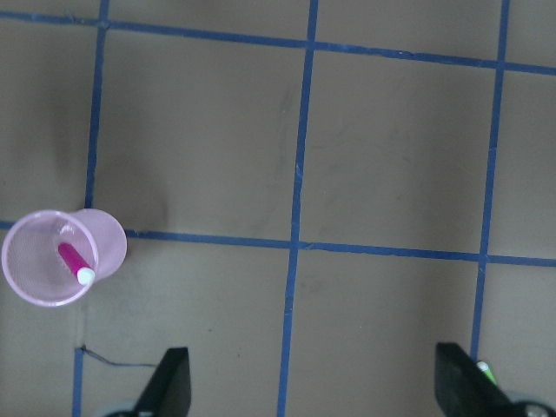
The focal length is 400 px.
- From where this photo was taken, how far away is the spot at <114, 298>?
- Around 18.9 inches.
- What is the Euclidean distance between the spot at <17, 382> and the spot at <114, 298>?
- Around 6.0 inches.
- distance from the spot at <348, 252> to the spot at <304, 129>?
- Around 6.2 inches.
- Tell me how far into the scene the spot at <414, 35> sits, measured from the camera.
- Around 19.2 inches.
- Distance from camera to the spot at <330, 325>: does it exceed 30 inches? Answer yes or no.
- No.
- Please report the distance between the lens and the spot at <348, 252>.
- Around 19.4 inches.
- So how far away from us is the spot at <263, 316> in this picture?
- Around 19.3 inches.
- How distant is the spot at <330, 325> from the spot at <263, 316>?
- Around 3.3 inches.
